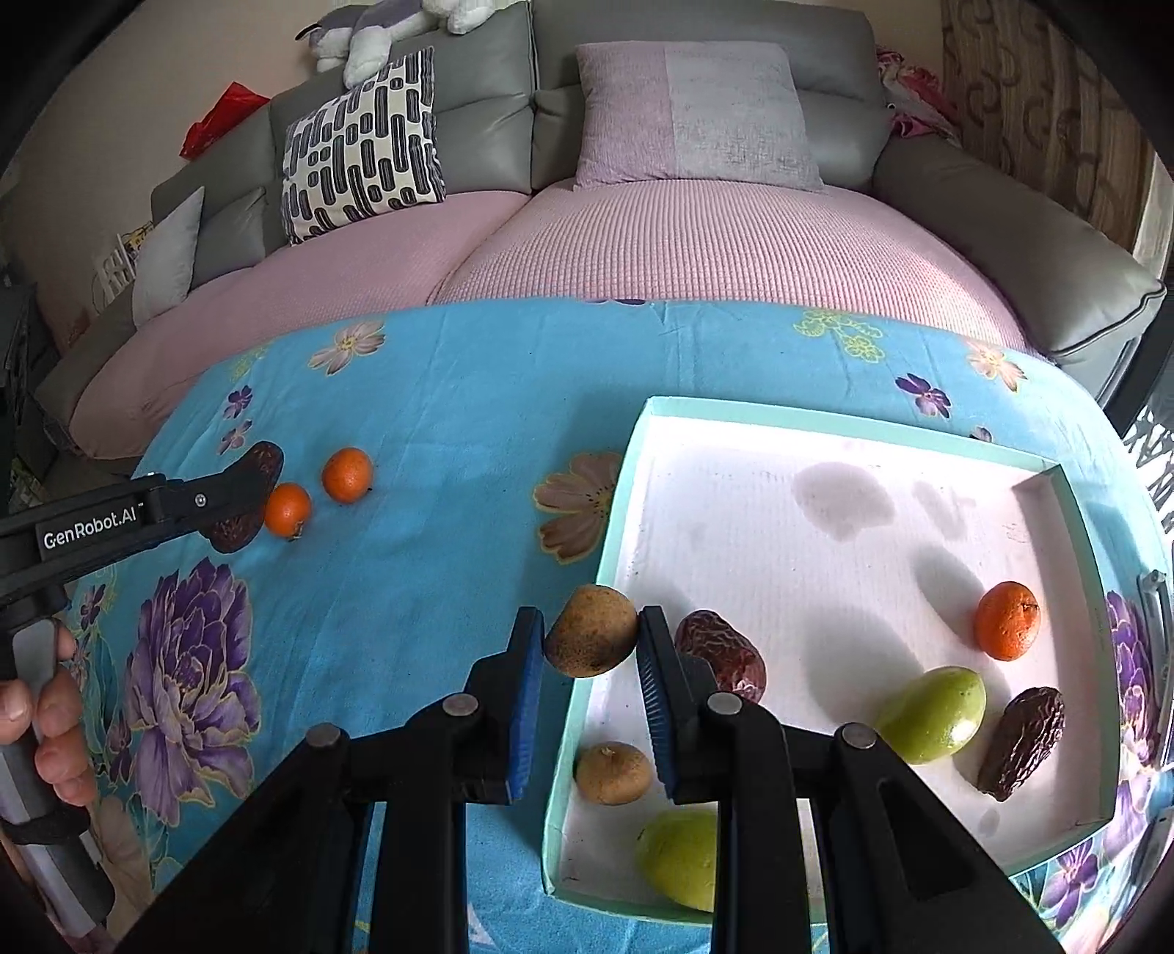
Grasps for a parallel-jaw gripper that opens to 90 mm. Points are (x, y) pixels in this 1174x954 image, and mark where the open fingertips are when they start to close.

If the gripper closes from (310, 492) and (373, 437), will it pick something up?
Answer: No

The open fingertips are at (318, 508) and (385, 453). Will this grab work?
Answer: Yes

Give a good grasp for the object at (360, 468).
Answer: [[321, 506], [379, 453]]

